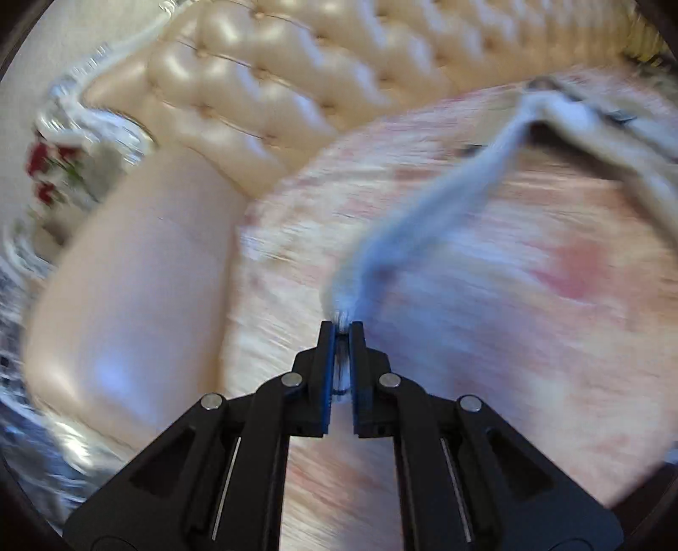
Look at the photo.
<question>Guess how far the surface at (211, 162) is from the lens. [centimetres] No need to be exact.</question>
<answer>about 45 centimetres</answer>
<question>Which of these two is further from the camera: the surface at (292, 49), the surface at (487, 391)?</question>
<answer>the surface at (292, 49)</answer>
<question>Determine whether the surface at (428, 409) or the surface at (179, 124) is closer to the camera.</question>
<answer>the surface at (428, 409)</answer>
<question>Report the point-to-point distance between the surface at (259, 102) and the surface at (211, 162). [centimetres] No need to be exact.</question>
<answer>about 16 centimetres</answer>
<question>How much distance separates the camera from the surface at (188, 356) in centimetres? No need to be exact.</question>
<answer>about 25 centimetres</answer>
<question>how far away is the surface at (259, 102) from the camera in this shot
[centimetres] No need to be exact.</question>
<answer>about 40 centimetres</answer>
